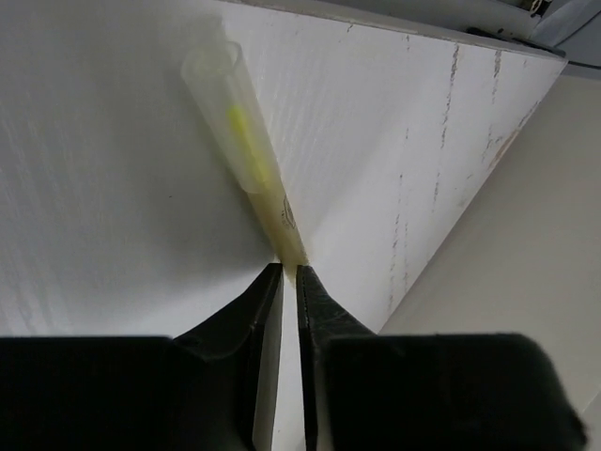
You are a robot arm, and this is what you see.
[request] Note to self: check how much farther the point at <152, 168> is from the camera than the point at <20, 65>. Use centimetres. Reply in plain English.
[reply] Approximately 2.8 cm.
[request] I need to know which is nearer the camera, the point at <494, 163> or the point at <14, 312>. Reply in plain English.
[reply] The point at <14, 312>, I think.
[request] Less than 9 cm between the lens and the point at <38, 74>?
[reply] Yes
